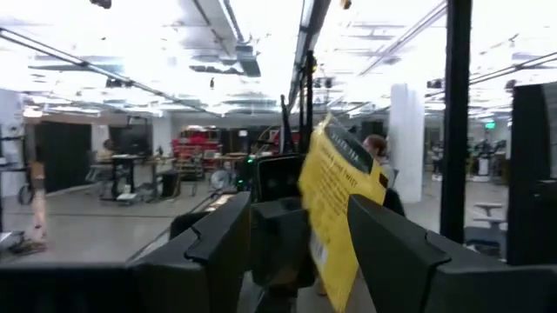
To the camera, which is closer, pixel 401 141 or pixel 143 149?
pixel 401 141

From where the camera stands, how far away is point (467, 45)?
1.995 feet

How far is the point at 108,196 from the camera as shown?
5206mm

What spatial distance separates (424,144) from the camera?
186.09 inches

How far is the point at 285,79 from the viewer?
5241mm

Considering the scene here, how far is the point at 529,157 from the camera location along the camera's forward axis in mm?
2019

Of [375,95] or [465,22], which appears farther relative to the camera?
[375,95]

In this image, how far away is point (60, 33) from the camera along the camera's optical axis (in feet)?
13.213

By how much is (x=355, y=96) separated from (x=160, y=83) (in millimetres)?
3638

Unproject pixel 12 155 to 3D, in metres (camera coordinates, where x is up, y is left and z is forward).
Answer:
(0.049, 3.452, 3.592)

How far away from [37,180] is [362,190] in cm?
479.5

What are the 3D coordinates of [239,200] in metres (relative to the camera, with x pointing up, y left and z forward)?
(-0.014, 0.014, 0.096)

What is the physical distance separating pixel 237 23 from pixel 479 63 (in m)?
3.575

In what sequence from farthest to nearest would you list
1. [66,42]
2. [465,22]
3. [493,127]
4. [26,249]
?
[493,127] → [66,42] → [26,249] → [465,22]

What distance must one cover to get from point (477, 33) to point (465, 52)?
12.880ft

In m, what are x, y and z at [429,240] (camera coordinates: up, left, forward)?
(-0.020, -0.037, 0.069)

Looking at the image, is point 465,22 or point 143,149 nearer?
point 465,22

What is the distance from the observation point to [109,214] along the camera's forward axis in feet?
14.712

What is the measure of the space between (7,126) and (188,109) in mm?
2568

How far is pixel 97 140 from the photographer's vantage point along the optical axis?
16.991ft

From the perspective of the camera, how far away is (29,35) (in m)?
4.063

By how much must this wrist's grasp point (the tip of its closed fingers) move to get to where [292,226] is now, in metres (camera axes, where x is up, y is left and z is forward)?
(-0.020, 0.003, 0.054)

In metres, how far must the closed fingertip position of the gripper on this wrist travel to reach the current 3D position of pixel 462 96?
0.641

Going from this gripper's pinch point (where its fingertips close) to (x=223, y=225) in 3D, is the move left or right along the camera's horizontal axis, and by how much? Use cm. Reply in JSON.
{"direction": "left", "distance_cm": 2.5}

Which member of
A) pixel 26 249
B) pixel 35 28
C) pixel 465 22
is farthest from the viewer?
pixel 35 28

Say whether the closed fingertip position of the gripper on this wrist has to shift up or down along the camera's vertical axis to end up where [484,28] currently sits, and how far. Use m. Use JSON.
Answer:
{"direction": "up", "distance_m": 1.664}

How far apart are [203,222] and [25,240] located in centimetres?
447.3
